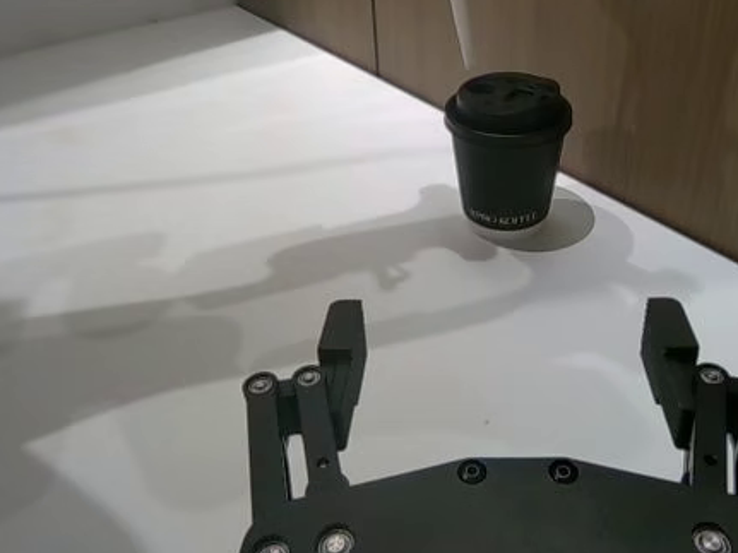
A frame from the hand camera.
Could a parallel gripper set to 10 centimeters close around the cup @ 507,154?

Yes.

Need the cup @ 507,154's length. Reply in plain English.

close to 11.4 centimeters

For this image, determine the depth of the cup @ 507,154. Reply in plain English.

Approximately 44.8 centimeters.

